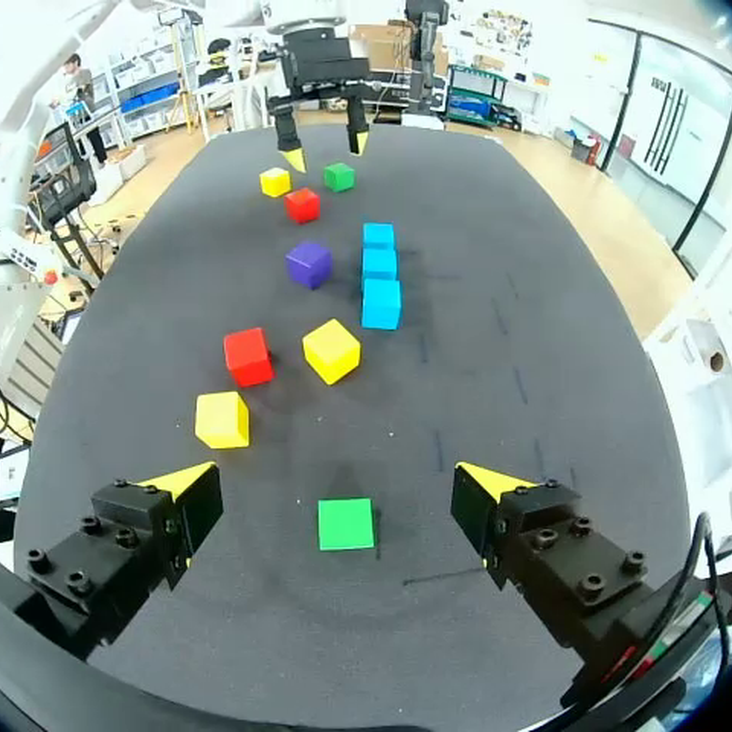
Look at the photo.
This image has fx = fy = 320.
Would it be wrong to say the red cube seen at <244, 349> is in the left half of the picture?
A) yes B) no
-> B) no
After spinning the image half a turn, is the red cube seen at <244, 349> on the left-hand side?
A) yes B) no
-> B) no
In pixel coordinates where y counts downward from the top row, which of the green cube seen at <343, 519> or the red cube seen at <244, 349> has the smaller y value?
A) the green cube B) the red cube
-> B) the red cube
Ranked by vertical place in the image, with rank 1 nearest the top edge, which of the green cube seen at <343, 519> or the red cube seen at <244, 349> has the higher-numbered rank?
A) the red cube B) the green cube
-> B) the green cube
